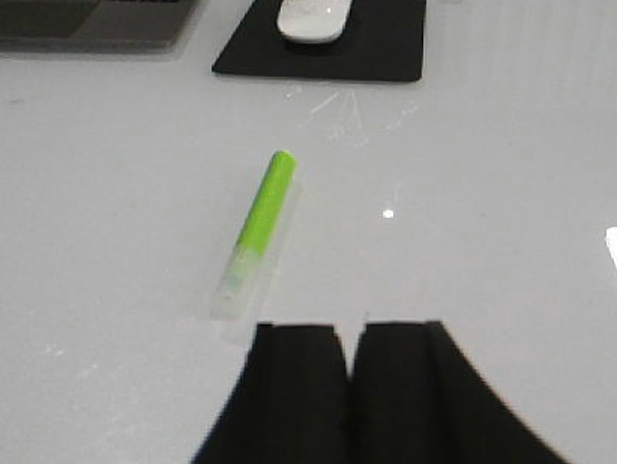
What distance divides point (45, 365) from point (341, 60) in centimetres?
34.8

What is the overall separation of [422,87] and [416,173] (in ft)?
0.400

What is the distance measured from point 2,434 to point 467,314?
20.5 cm

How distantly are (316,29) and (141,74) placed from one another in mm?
144

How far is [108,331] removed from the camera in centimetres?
35.1

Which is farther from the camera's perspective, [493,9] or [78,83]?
[493,9]

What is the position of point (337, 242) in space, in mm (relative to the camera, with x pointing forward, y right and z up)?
(399, 15, -6)

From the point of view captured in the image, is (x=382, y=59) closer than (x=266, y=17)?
Yes

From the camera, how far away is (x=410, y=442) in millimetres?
91

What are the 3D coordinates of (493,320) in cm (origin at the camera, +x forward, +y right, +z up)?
(34.7, 8.6, -4.1)

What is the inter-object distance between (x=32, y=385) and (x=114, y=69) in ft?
1.061

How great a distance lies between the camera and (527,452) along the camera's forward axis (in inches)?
3.32

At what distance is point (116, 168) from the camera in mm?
466

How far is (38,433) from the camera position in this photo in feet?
1.006

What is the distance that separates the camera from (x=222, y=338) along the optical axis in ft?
1.131

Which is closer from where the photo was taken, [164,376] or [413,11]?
[164,376]

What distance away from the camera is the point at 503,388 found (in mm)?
315

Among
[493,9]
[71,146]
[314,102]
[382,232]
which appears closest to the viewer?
[382,232]

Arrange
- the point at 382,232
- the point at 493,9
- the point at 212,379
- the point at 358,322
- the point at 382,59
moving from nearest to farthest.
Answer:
1. the point at 212,379
2. the point at 358,322
3. the point at 382,232
4. the point at 382,59
5. the point at 493,9

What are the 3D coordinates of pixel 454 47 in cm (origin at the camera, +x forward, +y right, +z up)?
(61.1, 12.3, 15.6)

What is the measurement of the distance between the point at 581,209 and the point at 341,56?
25.3cm

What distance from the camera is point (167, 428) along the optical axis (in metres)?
0.306

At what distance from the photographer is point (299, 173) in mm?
456
